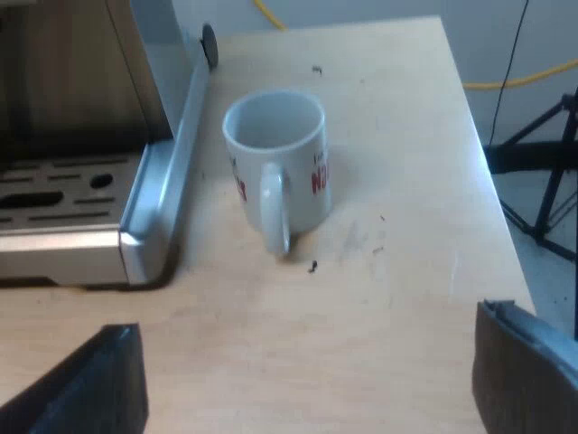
<question>Longest visible extent of the white mug at pixel (x=274, y=130)?</question>
<answer>about 4.7 inches</answer>
<question>1 inch of clearance, enough for the white mug at pixel (x=274, y=130)? Reply YES or NO.</question>
<answer>NO</answer>
<question>Find the distance between the espresso machine at pixel (x=105, y=80) and the camera.</question>
<answer>about 18.2 inches</answer>
